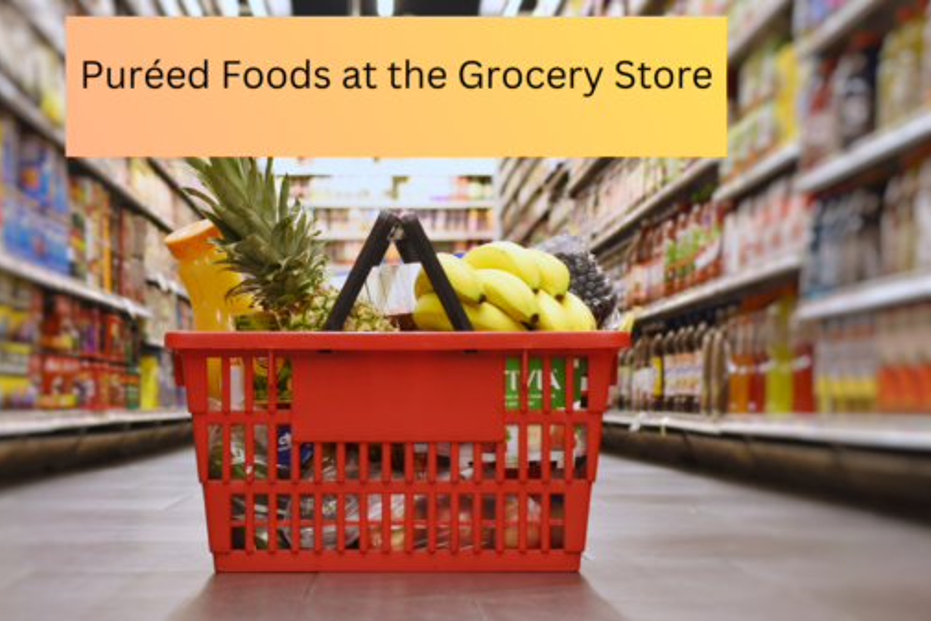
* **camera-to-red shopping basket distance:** 92.8 cm.
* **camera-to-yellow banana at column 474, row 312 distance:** 94.3 cm.
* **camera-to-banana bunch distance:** 93.2 cm.
